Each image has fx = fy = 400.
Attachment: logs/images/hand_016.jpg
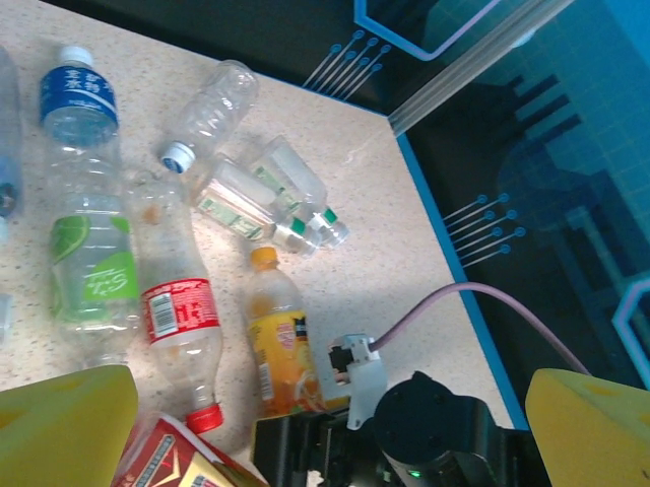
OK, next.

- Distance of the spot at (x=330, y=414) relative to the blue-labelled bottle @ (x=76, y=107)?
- approximately 34.8 cm
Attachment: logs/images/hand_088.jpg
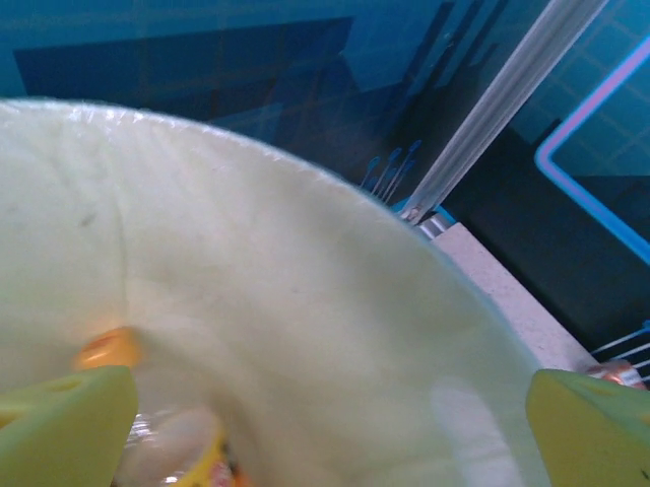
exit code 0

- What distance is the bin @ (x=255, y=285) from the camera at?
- approximately 18.3 cm
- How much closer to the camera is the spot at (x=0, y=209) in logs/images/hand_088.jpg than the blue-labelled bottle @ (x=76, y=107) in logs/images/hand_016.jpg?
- 21.5 cm
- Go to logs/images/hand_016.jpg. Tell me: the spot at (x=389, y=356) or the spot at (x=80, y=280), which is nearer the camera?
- the spot at (x=80, y=280)
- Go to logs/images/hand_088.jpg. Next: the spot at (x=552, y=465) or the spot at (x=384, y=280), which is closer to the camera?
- the spot at (x=552, y=465)
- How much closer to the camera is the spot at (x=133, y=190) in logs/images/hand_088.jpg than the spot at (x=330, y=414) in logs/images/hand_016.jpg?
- 18.0 cm
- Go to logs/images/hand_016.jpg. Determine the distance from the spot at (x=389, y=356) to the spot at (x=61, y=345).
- approximately 39.8 cm
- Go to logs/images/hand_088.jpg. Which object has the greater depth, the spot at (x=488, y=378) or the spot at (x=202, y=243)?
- the spot at (x=202, y=243)
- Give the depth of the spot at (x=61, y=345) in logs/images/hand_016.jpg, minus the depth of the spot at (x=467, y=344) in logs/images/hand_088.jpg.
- 18.5 cm
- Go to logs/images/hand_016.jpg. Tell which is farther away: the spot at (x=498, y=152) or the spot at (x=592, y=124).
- the spot at (x=498, y=152)
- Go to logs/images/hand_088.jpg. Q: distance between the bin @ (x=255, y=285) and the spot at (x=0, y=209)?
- approximately 9.8 cm
